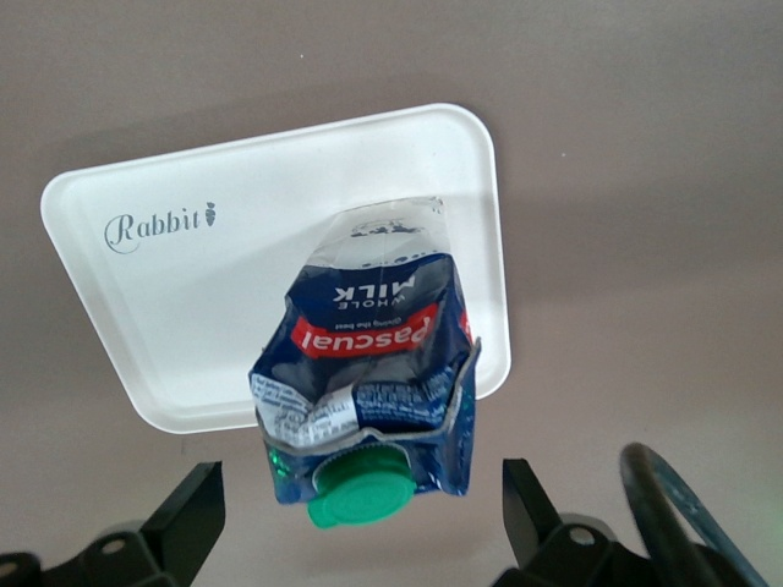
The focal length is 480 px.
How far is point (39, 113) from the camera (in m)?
0.301
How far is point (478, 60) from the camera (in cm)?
27.9
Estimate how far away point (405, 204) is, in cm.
30.7
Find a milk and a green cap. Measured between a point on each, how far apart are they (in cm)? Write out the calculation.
Milk: pixel (366, 366), depth ≈ 15.0 cm
Green cap: pixel (361, 488), depth ≈ 14.1 cm
Difference in the image plane ≈ 3.6 cm
Depth difference = 15.0 − 14.1 = 0.9 cm
Straight-line distance = √(difference in the image plane² + depth difference²) = √(3.6² + 0.9²) = 3.7 cm
